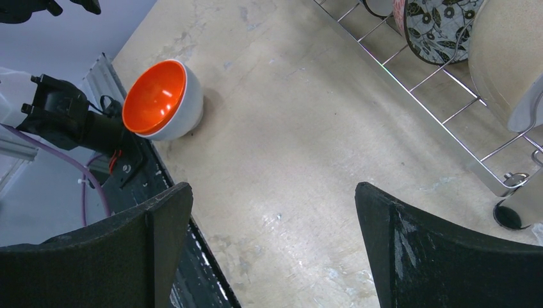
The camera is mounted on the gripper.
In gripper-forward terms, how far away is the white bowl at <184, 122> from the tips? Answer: About 7.3 inches
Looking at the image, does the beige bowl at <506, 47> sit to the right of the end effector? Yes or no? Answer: Yes
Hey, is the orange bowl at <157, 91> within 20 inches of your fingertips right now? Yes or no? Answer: Yes
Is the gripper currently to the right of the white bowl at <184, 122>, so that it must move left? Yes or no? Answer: Yes
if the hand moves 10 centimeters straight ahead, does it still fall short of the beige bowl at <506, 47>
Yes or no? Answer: No
